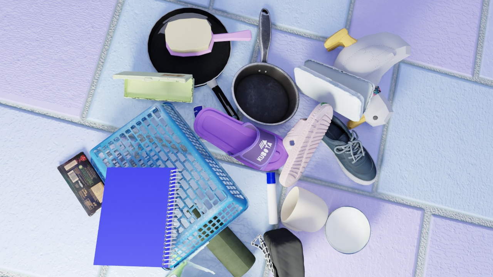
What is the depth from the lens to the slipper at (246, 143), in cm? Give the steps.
Opposite edges: (194, 121), (286, 160)
Physical span across the view ~ 25.2 cm
Span in pixels = sqrt((286 - 194)**2 + (160 - 121)**2) = 100 px
Focal length ~ 350 px
Distance from the camera = focal length * physical span / span in pixels = 350 * 25.2 / 100 = 88.2 cm
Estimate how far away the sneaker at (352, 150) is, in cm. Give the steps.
Opposite edges: (331, 119), (374, 181)
Physical span across the view ~ 20.0 cm
Span in pixels = sqrt((374 - 331)**2 + (181 - 119)**2) = 75 px
Distance from the camera = focal length * physical span / span in pixels = 350 * 20.0 / 75 = 93.3 cm
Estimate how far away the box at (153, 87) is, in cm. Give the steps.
Opposite edges: (112, 77), (194, 83)
Physical span across the view ~ 20.8 cm
Span in pixels = sqrt((194 - 112)**2 + (83 - 77)**2) = 82 px
Distance from the camera = focal length * physical span / span in pixels = 350 * 20.8 / 82 = 88.8 cm
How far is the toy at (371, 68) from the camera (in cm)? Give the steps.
Opposite edges: (373, 33), (373, 126)
Physical span across the view ~ 24.5 cm
Span in pixels = 126 - 33 = 93 px
Distance from the camera = focal length * physical span / span in pixels = 350 * 24.5 / 93 = 92.2 cm
